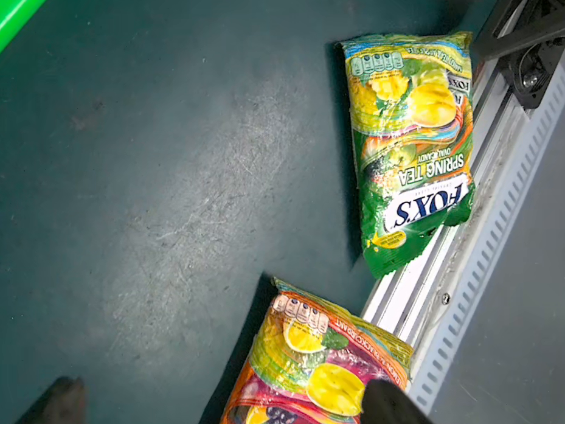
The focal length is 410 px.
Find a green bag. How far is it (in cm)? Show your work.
Location: (411, 109)
Opposite edges: (405, 35), (428, 241)
Size in pixels = √((428 - 405)² + (241 - 35)²) = 207 px
Actual size ≈ 15.2 cm
Distance = focal length × actual size / size in pixels = 410 × 15.2 / 207 = 30.1 cm
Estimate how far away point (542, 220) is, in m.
0.45
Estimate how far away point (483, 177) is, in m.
0.39
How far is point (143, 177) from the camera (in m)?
0.24
